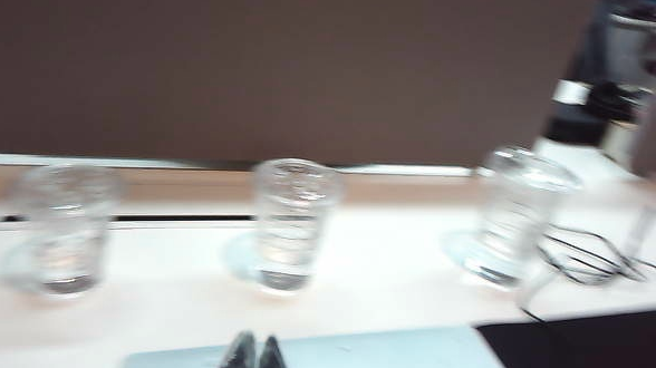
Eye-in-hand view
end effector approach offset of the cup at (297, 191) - 0.344 m.
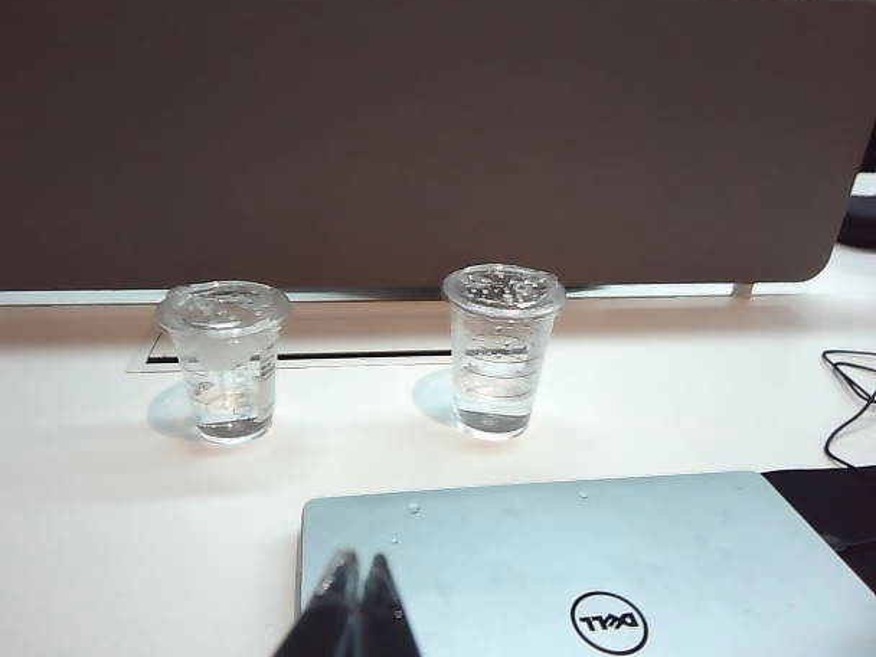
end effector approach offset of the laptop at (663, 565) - 0.206 m.
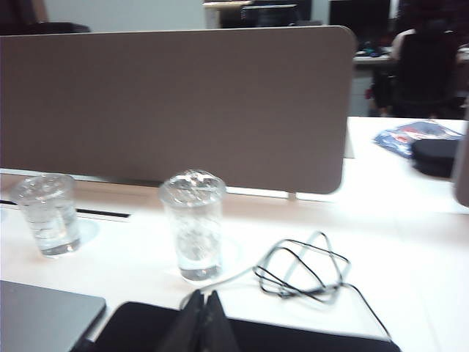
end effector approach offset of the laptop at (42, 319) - 0.199 m.
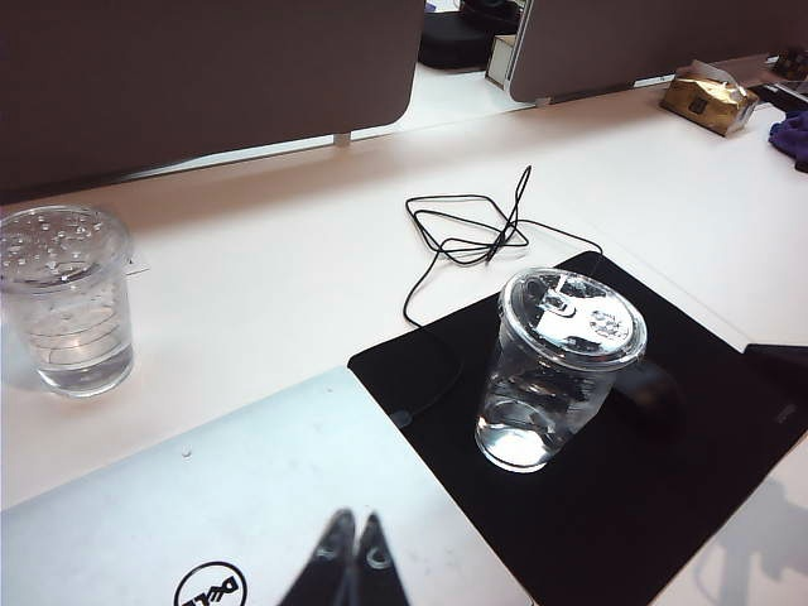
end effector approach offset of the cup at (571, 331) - 0.240 m.
